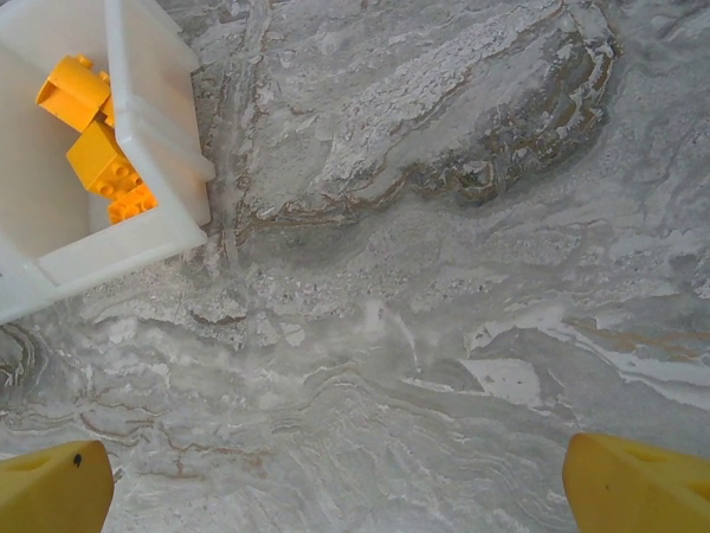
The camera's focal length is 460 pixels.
### Need the left-right offset of the orange lego near column 75, row 94 wrt the fingertips. Roughly is fine. Tell me briefly.
17 cm to the left, more or less.

### How much reach is still needed along the approach axis to get level with the orange lego near column 75, row 94? Roughly is fine. Tell me briefly.
Roughly 25 cm.

### How big a vertical shift, in the gripper's frame, aims the gripper at the orange lego near column 75, row 94? Roughly is fine. Tell me briefly.
6 cm up relative to the gripper axis.

